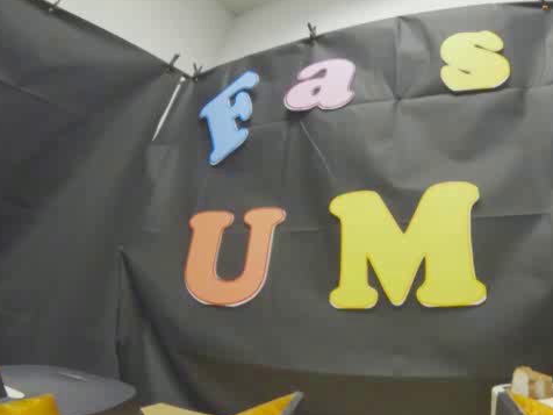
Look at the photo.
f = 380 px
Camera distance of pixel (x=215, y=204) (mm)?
It's 1152 mm away.
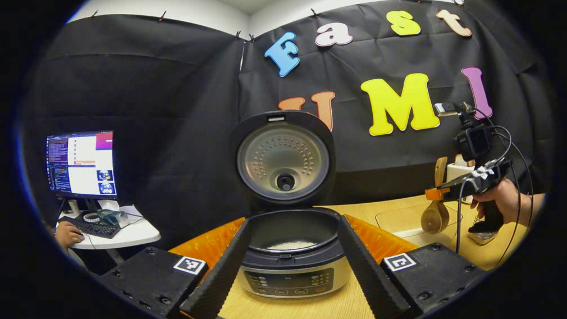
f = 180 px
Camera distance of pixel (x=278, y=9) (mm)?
It's 1182 mm away.
